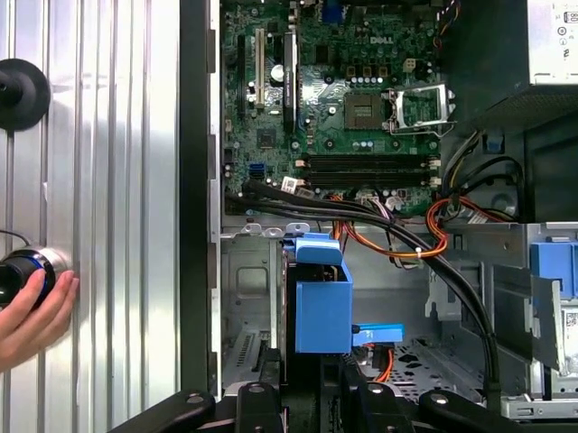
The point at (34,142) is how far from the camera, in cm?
41.6
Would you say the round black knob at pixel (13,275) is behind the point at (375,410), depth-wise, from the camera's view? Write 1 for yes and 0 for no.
1
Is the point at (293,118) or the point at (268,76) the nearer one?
point at (293,118)
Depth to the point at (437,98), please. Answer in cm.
39.9
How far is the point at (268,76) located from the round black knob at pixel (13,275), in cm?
34.3
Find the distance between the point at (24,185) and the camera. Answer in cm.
41.5
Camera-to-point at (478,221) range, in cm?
36.5
